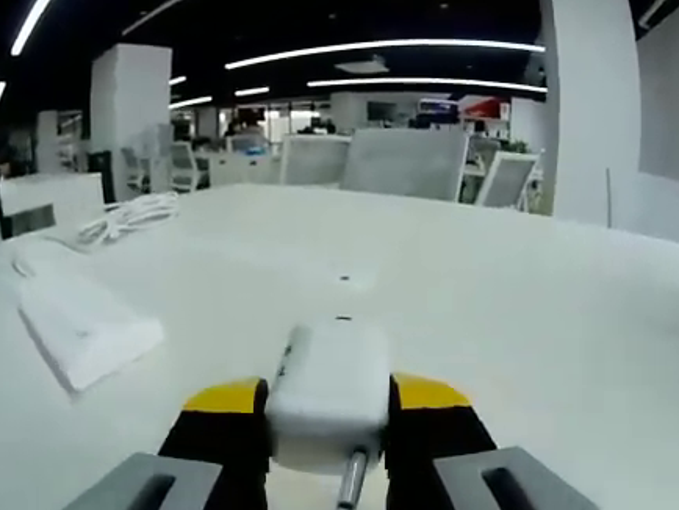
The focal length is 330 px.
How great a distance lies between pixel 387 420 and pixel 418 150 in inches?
40.31

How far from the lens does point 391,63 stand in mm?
4381

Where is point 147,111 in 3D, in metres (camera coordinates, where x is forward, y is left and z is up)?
(3.793, 2.706, 2.002)

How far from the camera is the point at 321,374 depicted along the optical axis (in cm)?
10.3

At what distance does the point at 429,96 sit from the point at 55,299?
512.4 centimetres

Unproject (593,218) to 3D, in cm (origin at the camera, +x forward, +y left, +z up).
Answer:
(194.3, -192.0, 24.4)

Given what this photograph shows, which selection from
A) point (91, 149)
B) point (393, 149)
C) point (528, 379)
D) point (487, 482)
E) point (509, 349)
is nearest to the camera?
point (487, 482)

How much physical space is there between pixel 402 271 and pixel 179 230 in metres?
0.403

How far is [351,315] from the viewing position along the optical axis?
0.306 meters

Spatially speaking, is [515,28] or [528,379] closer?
[528,379]

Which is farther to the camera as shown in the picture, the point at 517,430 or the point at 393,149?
the point at 393,149

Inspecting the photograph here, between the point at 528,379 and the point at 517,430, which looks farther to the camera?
the point at 528,379

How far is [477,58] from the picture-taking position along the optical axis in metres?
4.037

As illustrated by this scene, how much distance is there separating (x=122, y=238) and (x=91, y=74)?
210.96 inches

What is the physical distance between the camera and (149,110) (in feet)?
12.512

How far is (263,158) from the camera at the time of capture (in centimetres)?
263.8

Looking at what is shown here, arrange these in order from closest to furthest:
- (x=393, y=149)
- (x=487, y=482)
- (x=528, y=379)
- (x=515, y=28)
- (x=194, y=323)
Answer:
1. (x=487, y=482)
2. (x=528, y=379)
3. (x=194, y=323)
4. (x=393, y=149)
5. (x=515, y=28)

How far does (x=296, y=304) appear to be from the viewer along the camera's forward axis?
32.3 cm

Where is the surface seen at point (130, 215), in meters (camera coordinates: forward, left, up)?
(0.523, 0.386, 0.070)

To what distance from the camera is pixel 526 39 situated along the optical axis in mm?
3215

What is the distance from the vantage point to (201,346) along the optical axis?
0.244 metres

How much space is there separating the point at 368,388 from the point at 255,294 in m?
0.254

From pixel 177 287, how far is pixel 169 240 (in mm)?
197
